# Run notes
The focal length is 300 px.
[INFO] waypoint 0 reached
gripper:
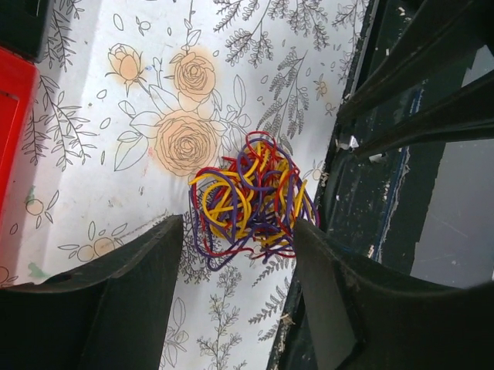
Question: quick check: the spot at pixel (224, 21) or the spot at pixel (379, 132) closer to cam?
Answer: The spot at pixel (224, 21)

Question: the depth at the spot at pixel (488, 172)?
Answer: 0.338 metres

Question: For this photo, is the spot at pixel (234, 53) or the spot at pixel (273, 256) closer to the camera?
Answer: The spot at pixel (234, 53)

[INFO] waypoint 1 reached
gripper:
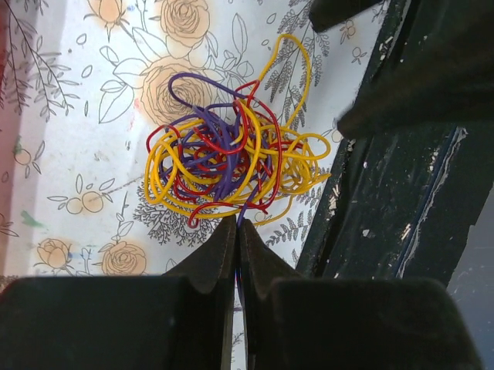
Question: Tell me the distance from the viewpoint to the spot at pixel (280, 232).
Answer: 0.206 metres

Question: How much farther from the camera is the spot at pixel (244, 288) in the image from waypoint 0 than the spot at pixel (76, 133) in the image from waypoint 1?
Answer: 0.057 metres

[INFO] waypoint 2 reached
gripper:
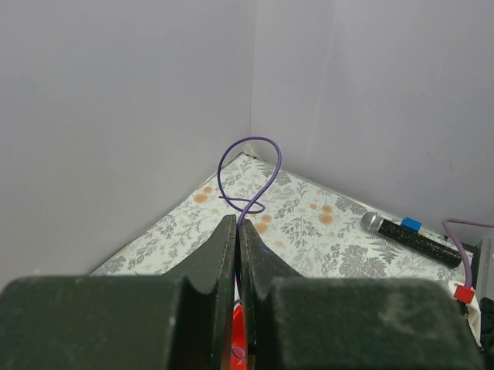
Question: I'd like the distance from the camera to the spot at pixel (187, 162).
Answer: 0.832 metres

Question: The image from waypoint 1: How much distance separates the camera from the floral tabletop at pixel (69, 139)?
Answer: 0.163 metres

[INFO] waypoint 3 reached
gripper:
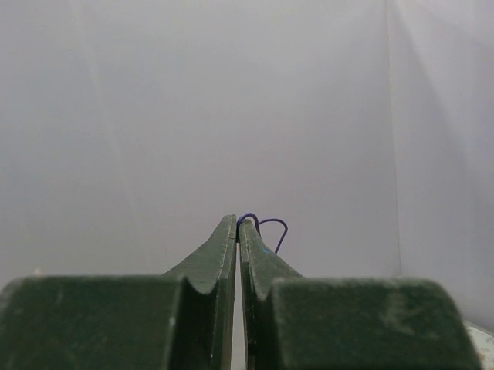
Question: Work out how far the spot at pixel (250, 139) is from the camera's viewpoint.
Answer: 0.706 metres

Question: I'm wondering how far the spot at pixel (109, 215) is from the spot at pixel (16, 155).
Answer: 0.185 metres

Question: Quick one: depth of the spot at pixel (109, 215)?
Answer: 0.592 metres

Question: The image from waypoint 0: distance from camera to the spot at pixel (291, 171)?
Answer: 0.182 metres

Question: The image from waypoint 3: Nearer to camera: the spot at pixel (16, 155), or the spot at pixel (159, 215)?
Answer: The spot at pixel (16, 155)

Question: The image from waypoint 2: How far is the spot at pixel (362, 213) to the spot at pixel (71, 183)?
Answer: 0.714 metres

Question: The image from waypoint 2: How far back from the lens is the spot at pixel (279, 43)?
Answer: 0.820 metres

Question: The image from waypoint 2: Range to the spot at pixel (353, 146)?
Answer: 0.832 metres

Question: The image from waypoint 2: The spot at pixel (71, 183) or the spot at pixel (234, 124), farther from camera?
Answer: The spot at pixel (234, 124)

